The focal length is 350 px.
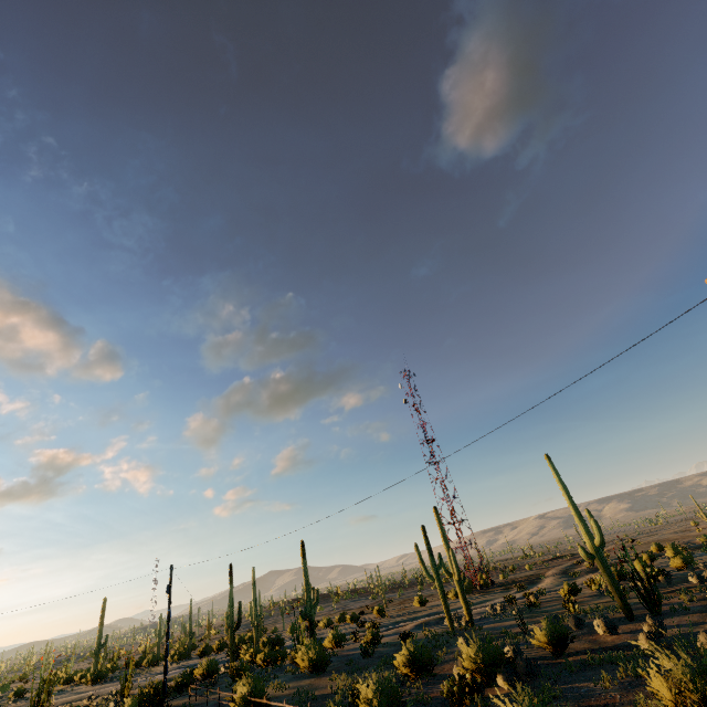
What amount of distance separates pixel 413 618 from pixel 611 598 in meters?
28.4

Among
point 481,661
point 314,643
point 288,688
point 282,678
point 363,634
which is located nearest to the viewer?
point 481,661

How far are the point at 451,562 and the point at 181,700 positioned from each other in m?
24.0

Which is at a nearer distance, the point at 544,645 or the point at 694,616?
the point at 544,645

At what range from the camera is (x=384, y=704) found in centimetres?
1301

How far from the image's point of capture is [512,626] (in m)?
27.5

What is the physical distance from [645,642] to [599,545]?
28.0 feet

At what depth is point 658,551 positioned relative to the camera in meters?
70.9

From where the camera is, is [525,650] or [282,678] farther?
[282,678]

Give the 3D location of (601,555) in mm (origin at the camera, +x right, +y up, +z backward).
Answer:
(16476, -13393, -23484)

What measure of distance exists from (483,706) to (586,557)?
15.1m

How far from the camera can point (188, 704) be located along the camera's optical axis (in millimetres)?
24828

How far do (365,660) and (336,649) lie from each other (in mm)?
9344

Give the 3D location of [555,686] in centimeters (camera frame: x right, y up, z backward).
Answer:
(785, -1297, -1377)

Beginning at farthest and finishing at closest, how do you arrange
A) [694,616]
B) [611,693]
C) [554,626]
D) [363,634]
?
[363,634], [694,616], [554,626], [611,693]

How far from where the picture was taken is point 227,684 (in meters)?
28.8

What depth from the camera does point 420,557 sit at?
3231cm

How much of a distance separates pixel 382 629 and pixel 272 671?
1746cm

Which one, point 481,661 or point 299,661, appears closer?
point 481,661

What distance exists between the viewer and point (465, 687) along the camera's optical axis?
563 inches

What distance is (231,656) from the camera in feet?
111

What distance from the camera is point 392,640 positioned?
105ft

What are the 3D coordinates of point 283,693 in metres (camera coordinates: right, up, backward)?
(-4.43, -21.47, -22.34)
